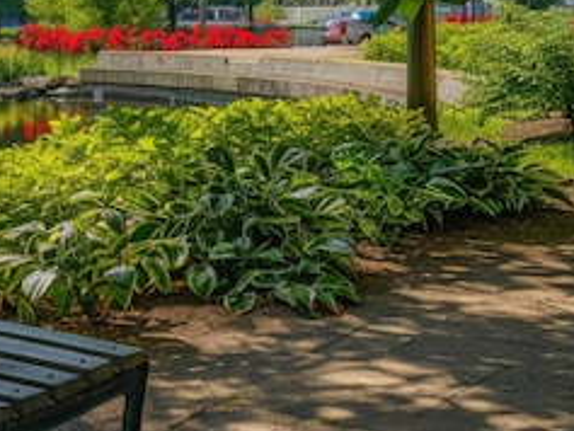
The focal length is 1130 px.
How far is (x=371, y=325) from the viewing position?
4597mm

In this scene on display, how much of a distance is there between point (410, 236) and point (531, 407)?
265cm

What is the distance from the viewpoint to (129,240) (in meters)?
4.90

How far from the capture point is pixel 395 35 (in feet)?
75.3

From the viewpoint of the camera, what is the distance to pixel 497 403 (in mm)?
3704

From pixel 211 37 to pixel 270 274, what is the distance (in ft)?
73.5

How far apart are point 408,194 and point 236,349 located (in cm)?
252

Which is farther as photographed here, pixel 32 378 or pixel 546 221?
pixel 546 221

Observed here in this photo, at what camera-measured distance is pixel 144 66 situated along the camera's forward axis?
69.3 ft

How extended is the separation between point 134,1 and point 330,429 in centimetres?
2497

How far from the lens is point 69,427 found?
133 inches

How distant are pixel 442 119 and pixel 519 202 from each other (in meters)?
5.38

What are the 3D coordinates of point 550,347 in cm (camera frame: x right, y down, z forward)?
(94, 47, 438)

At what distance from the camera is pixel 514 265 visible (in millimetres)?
5812

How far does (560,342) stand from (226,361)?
1.27m

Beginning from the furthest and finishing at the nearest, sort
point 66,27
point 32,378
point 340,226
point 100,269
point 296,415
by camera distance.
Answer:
1. point 66,27
2. point 340,226
3. point 100,269
4. point 296,415
5. point 32,378

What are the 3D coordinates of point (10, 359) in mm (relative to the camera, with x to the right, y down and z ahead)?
(-623, 329, 2543)

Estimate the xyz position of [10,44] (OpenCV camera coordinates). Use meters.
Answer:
(-7.04, -4.35, 28.20)

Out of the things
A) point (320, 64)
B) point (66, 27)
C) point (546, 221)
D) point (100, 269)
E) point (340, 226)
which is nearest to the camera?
point (100, 269)

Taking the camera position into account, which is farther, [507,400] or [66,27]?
[66,27]

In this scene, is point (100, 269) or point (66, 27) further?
point (66, 27)

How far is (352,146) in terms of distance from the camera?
22.8ft

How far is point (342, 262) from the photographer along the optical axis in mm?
5109
